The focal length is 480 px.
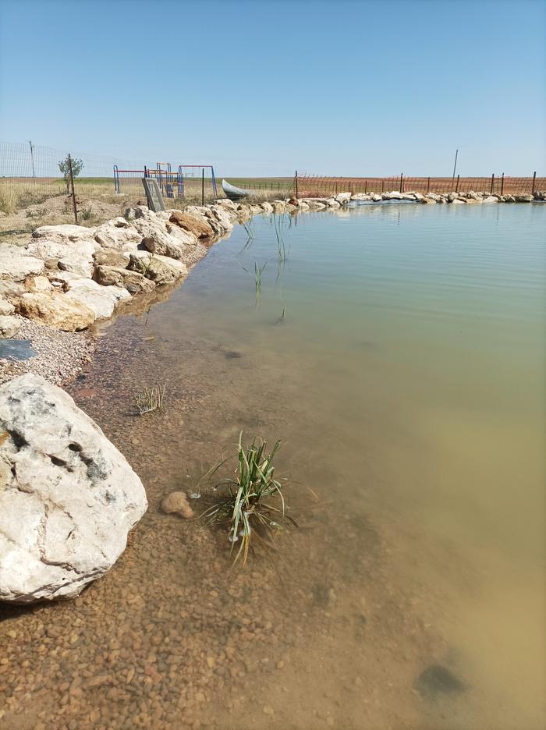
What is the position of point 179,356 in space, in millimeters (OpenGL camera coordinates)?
(-1000, 87, -5156)

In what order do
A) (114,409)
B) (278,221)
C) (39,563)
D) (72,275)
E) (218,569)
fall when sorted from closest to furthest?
(39,563) → (218,569) → (114,409) → (72,275) → (278,221)

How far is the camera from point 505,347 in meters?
5.17

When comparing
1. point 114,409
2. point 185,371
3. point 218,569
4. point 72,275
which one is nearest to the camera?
point 218,569

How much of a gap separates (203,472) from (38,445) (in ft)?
3.82

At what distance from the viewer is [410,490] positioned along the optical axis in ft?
9.66

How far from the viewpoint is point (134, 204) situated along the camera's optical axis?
16.9 metres

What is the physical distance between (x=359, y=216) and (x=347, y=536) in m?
20.3

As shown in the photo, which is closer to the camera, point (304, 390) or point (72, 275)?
point (304, 390)

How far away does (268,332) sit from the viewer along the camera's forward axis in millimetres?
5871

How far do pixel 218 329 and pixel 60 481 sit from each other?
398cm

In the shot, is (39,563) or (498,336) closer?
(39,563)

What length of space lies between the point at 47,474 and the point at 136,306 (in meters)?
5.51

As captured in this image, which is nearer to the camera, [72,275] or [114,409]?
[114,409]

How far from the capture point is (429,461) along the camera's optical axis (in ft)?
10.6

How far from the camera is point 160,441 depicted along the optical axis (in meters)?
3.47

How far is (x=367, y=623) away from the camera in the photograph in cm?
211

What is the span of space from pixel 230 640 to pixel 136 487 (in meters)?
0.89

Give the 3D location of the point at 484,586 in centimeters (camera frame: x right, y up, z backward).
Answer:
(99, -104, -227)

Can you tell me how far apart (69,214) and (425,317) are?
12054mm

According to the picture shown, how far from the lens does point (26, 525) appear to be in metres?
2.05

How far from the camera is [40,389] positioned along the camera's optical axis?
2.38m

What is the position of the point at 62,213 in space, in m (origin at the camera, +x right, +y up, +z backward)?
(-6.38, 4.60, -14.70)
